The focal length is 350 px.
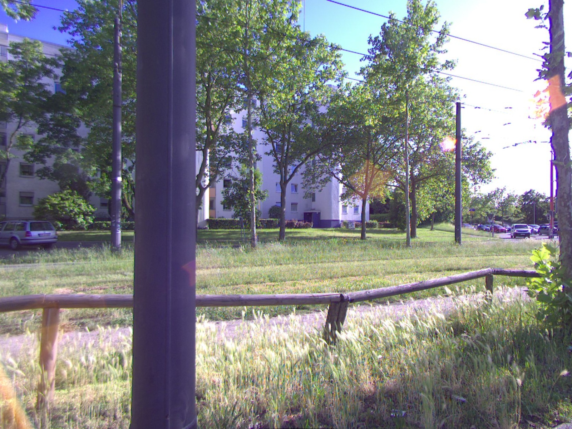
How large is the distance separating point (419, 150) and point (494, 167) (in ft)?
27.1

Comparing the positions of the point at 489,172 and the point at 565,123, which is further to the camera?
the point at 489,172

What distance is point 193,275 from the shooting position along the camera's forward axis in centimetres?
824

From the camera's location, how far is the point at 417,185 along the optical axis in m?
39.7

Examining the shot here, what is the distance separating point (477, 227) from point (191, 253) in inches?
2116

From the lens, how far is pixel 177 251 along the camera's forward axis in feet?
44.7

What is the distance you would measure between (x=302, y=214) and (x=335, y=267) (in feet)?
146

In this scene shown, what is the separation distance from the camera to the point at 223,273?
846 centimetres

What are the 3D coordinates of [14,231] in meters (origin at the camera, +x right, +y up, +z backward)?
(-13.44, -0.81, -18.23)

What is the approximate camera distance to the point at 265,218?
44661mm

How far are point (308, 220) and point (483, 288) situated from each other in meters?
47.2

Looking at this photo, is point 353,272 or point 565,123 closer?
point 565,123

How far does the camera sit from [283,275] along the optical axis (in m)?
8.49

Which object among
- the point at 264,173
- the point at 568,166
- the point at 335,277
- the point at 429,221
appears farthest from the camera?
the point at 429,221

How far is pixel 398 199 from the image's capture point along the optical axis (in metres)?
48.2

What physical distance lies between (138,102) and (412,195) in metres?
36.3

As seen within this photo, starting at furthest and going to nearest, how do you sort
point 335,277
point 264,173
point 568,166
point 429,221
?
1. point 429,221
2. point 264,173
3. point 335,277
4. point 568,166

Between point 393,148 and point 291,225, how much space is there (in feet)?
50.0

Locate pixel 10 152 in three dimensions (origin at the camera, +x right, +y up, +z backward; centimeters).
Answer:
(-2153, 465, -2884)

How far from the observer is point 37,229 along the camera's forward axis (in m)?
18.4

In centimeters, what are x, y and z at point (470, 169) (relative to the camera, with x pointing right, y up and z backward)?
(1826, 429, -3388)

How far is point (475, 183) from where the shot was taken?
33.3m

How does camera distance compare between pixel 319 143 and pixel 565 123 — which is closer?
pixel 565 123
